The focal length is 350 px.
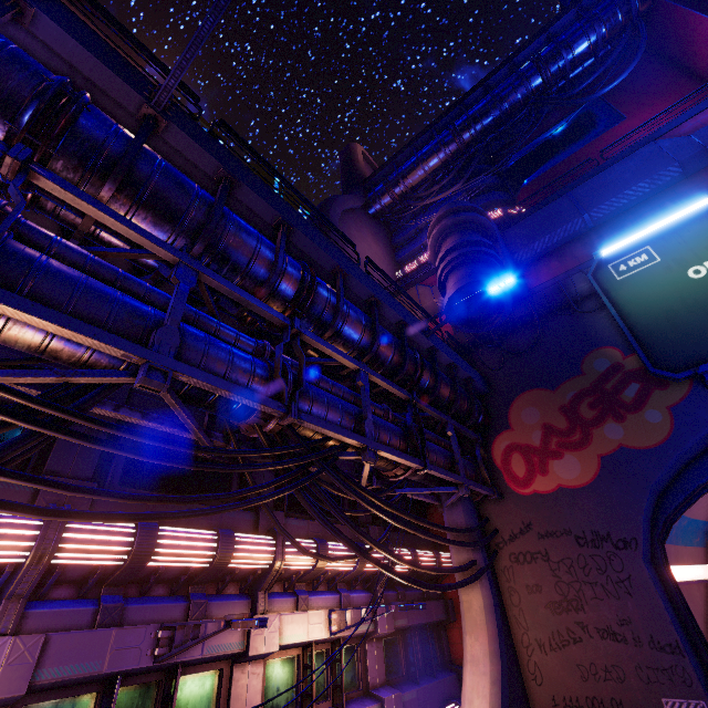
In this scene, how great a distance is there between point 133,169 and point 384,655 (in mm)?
15632

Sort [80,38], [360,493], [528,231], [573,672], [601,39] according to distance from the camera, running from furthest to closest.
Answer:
[601,39], [528,231], [573,672], [360,493], [80,38]

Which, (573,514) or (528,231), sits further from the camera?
(528,231)

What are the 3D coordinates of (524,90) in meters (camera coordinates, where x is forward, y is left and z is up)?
(31.16, -15.04, 23.22)

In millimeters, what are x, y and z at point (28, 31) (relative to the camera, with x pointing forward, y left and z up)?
(5402, 4972, 4921)

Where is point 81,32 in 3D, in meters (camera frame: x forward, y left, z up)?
(5.64, 4.34, 5.12)

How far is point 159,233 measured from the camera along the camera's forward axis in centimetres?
634

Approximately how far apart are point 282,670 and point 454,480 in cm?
696

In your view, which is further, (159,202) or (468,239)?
(468,239)

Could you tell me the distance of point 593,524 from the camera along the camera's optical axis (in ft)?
38.3

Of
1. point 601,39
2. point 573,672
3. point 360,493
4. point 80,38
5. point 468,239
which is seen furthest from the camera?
point 601,39

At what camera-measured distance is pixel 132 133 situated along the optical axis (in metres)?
6.61

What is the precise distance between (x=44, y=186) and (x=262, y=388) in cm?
446

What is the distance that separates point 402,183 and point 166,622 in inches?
1529

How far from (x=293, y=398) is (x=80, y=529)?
451 cm

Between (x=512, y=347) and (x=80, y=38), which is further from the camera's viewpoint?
(x=512, y=347)

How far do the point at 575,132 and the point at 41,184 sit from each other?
134ft

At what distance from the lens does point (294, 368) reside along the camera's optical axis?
29.5 ft

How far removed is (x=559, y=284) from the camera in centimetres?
1530

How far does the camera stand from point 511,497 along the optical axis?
536 inches

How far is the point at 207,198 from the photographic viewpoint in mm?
6820

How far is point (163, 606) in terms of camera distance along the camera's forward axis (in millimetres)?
7652

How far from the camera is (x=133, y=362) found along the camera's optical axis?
16.5ft
